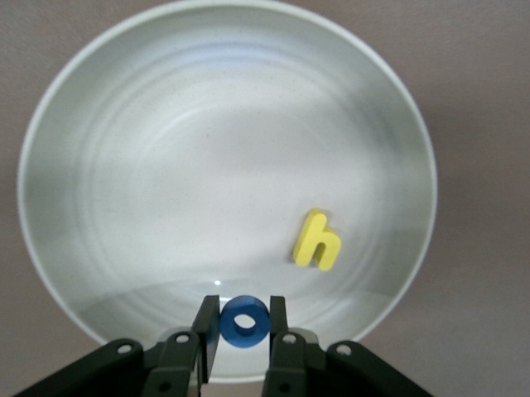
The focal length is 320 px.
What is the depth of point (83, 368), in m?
0.101
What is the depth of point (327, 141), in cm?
16.5
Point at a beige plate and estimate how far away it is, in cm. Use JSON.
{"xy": [166, 165], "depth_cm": 16.3}
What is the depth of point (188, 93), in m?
0.151
